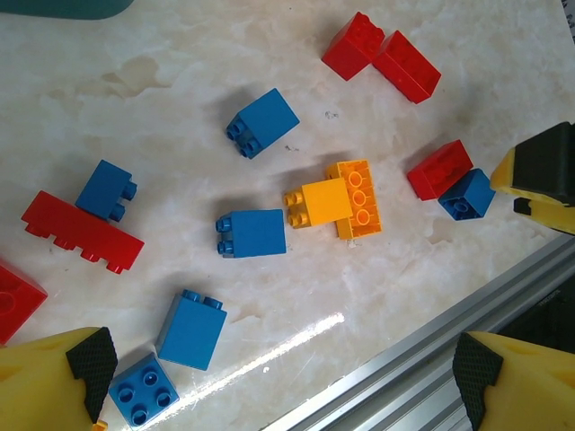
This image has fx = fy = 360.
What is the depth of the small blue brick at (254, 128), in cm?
27.0
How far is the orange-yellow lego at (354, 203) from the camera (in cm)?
29.5
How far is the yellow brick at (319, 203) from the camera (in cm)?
28.2
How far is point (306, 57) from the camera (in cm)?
31.2
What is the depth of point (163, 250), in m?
0.25
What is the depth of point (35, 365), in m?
0.07
